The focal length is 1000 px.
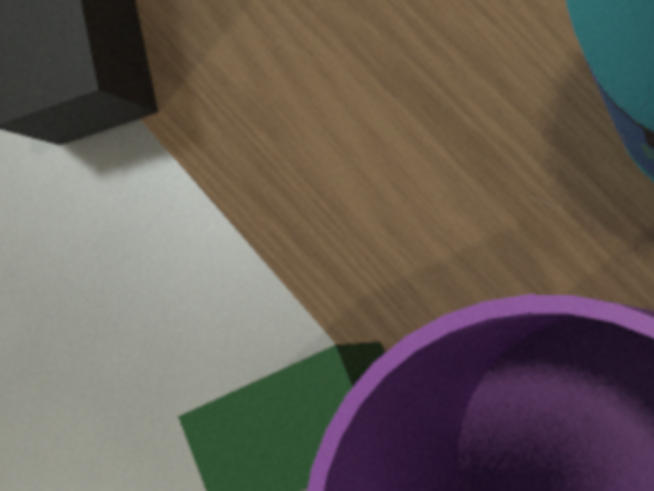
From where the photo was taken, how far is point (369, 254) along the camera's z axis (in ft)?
0.965

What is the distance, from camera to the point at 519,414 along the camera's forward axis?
0.271m

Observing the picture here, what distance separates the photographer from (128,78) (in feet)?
1.016

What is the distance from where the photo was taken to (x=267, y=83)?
1.015 ft

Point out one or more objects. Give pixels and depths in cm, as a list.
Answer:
- block (271,429): 26.0 cm

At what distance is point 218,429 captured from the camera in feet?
0.869
